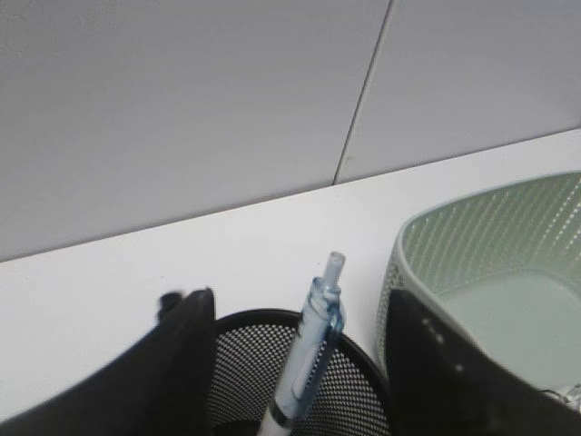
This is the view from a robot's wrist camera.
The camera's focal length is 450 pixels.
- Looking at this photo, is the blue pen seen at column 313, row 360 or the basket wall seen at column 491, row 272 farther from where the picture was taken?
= basket wall
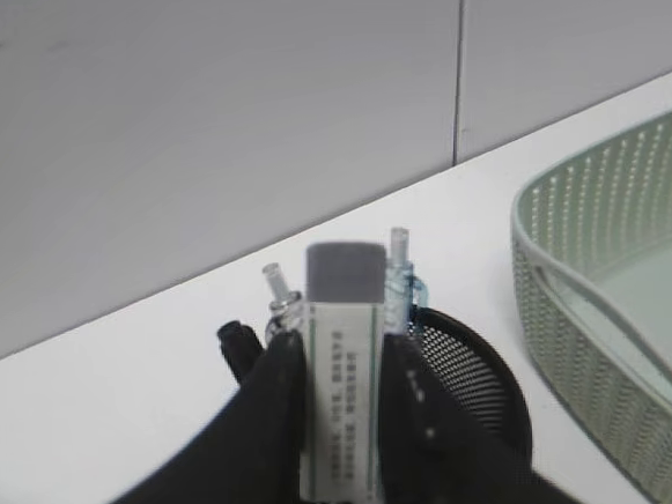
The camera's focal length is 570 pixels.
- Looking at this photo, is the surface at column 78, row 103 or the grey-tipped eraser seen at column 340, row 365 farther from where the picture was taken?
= surface at column 78, row 103
